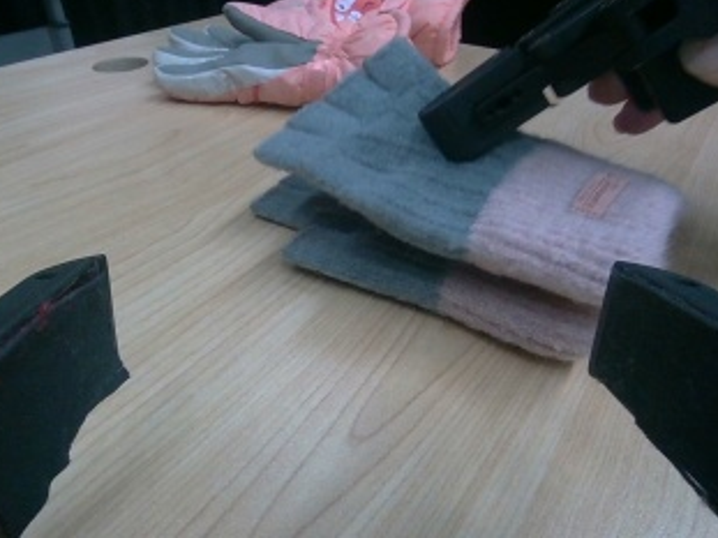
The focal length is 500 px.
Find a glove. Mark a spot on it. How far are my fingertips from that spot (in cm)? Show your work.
Where the fingertips would meet: at (349, 294), depth ≈ 11.4 cm
Glove: at (298, 42), depth ≈ 34.6 cm
Ahead = object depth - fingertip depth = 34.6 - 11.4 = 23.2 cm
Right of the fingertips ≈ -1.5 cm
Down from the fingertips ≈ -15.9 cm
Total distance = sqrt(ahead^2 + right^2 + down^2) = sqrt(23.2^2 + (-1.5)^2 + (-15.9)^2) = 28.2 cm
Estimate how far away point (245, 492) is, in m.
0.133
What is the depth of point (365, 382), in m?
0.163
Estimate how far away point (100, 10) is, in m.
1.559
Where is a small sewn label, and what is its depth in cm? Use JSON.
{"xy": [603, 185], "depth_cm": 17.0}
